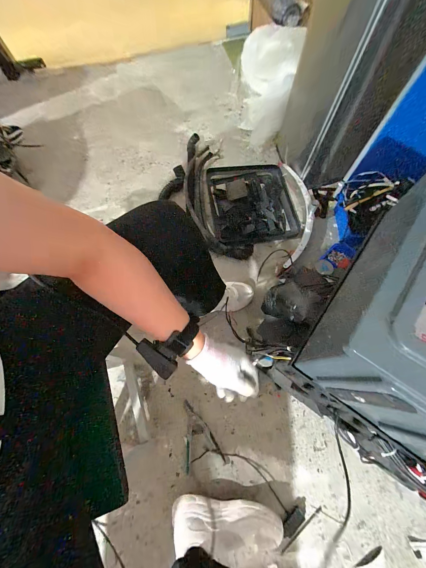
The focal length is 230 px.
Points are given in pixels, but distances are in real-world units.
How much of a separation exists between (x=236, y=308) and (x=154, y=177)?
0.685 metres

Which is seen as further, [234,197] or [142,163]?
[142,163]

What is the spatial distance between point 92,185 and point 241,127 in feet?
2.380

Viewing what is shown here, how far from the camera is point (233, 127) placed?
3.499ft

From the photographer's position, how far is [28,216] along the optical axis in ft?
0.729

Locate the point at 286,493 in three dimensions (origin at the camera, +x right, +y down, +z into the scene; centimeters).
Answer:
(20.0, 57.2, 61.7)

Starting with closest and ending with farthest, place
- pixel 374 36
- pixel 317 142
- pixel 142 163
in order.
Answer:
pixel 374 36, pixel 317 142, pixel 142 163

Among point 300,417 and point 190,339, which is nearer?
point 190,339

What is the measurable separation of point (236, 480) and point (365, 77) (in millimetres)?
1196

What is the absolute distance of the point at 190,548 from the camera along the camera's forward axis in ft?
1.614

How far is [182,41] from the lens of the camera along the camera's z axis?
3.708 ft

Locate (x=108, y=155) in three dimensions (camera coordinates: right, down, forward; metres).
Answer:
(-0.485, -0.596, 1.051)

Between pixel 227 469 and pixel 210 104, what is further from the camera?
pixel 210 104

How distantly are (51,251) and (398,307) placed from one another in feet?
1.161

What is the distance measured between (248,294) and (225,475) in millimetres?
525

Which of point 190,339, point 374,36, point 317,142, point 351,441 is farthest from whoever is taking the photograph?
point 317,142

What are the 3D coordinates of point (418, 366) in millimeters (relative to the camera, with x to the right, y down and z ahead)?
(172, 69, 189)

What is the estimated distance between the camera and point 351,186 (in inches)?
32.45

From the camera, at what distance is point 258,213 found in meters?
0.861

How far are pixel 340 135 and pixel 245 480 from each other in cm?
114.1

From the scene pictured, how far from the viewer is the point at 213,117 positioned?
1.060 m

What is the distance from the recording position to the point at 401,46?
1.889 ft

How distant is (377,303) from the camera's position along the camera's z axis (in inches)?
8.49
